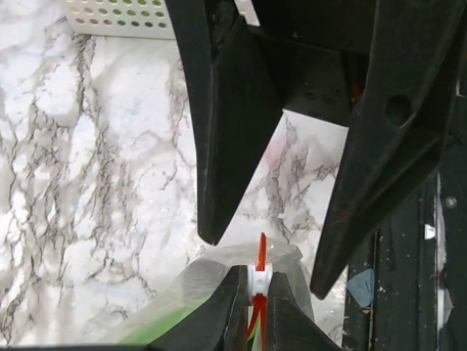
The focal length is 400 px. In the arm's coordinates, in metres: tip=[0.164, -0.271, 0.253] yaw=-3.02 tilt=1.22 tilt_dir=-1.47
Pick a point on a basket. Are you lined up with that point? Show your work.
Basket: pixel (122, 10)
Going straight down, the gripper lands at: (252, 340)
Error right in the image ≈ -0.143 m
Error up in the image ≈ 0.331 m
Image right, in the arm's axes = (cos(yaw), sin(yaw)) = (cos(-3.02), sin(-3.02)) = (-0.993, -0.121)
Image up, in the arm's axes = (-sin(yaw), cos(yaw)) = (0.121, -0.993)
Move = error right · image right + error up · image up = -0.143 · (-0.993, -0.121) + 0.331 · (0.121, -0.993) = (0.182, -0.311) m
New position = tip + move = (0.164, -0.271) + (0.182, -0.311) = (0.346, -0.582) m
Length of the move = √(0.182² + (-0.311)²) = 0.360 m
Lined up (within 0.02 m)? 0.360 ≥ 0.02, so no
